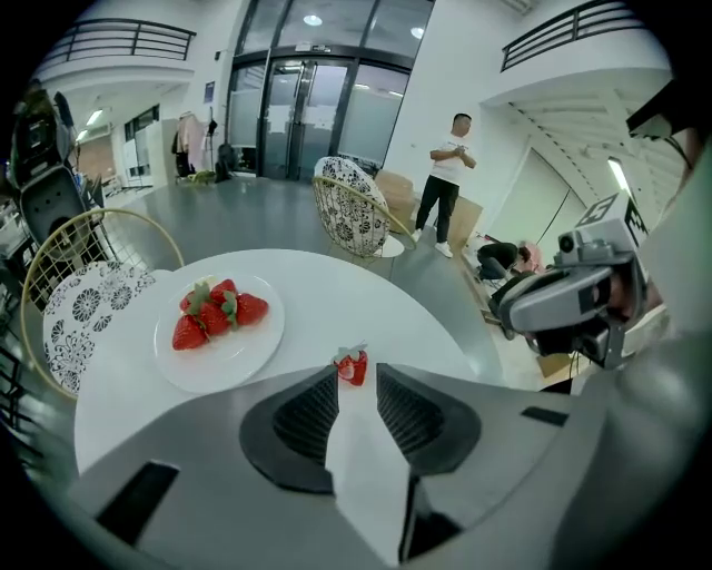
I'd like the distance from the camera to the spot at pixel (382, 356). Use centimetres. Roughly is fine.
Approximately 18 cm

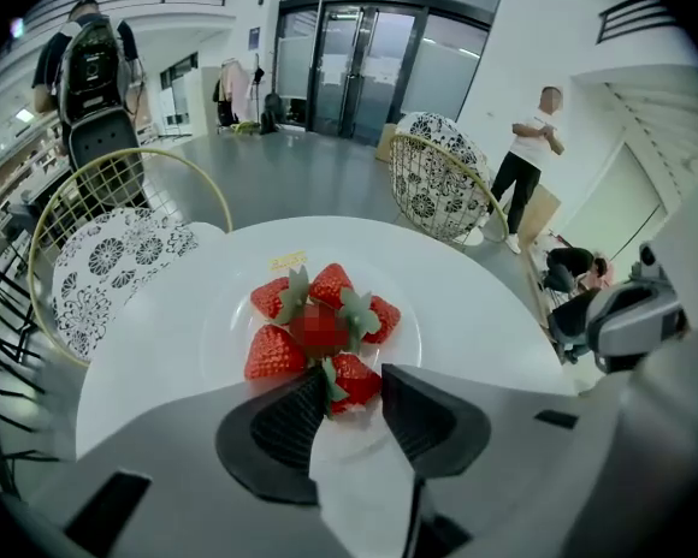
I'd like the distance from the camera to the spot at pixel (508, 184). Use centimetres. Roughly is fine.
Approximately 148 cm

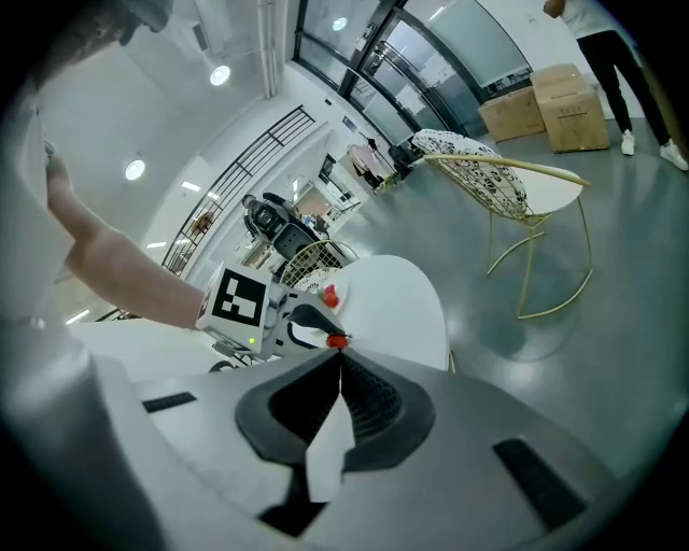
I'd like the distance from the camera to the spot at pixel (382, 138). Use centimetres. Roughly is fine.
Approximately 329 cm

